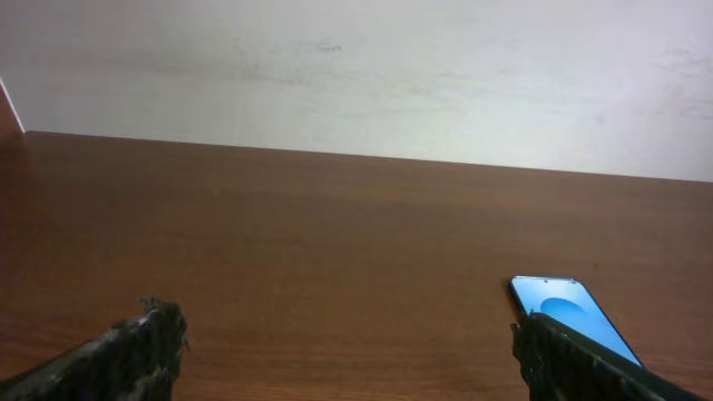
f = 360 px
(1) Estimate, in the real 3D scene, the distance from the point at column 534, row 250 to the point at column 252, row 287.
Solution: About 32.1 cm.
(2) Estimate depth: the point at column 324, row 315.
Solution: 31.9 cm from the camera.
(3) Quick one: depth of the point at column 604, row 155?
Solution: Maybe 62.4 cm.
